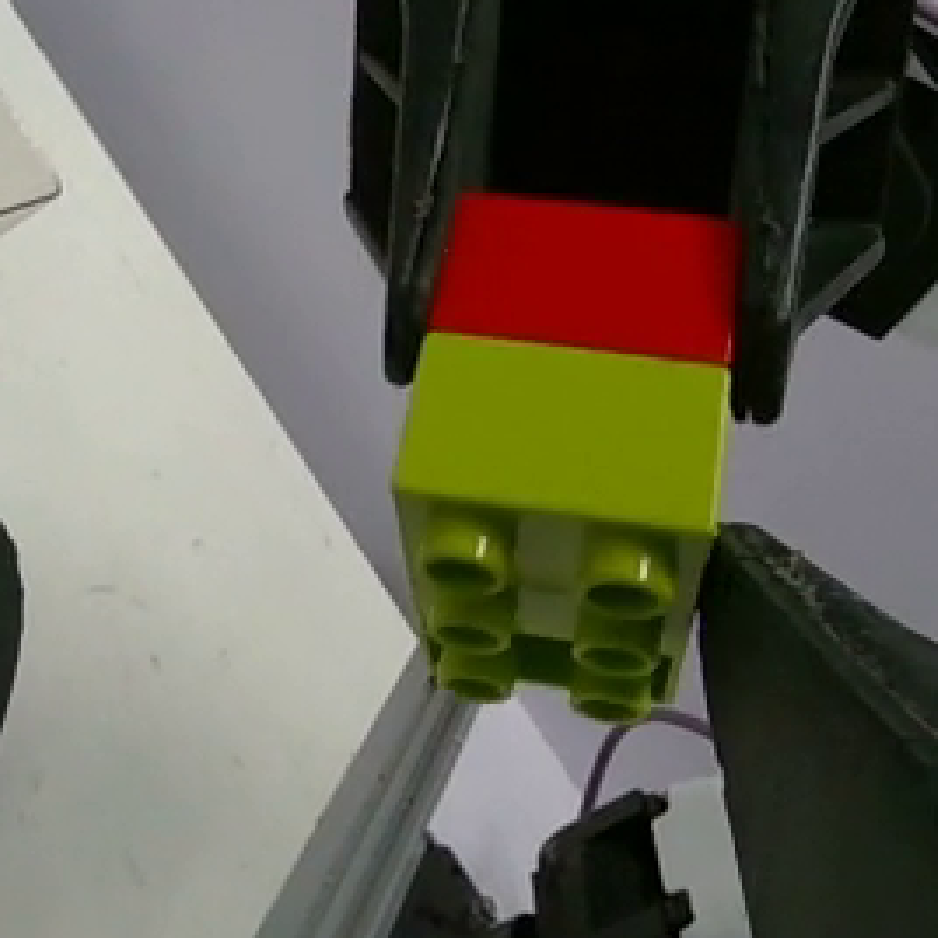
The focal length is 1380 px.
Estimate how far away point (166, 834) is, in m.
0.52
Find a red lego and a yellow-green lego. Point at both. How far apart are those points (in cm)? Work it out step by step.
Red lego: at (561, 274), depth ~ 14.5 cm
Yellow-green lego: at (554, 467), depth ~ 13.4 cm
Difference in the image plane ~ 2.0 cm
Depth difference = 14.5 - 13.4 = 1.1 cm
Straight-line distance = sqrt(difference in the image plane**2 + depth difference**2) = sqrt(2.0**2 + 1.1**2) = 2.3 cm
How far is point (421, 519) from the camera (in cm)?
13.9
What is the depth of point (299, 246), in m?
0.81
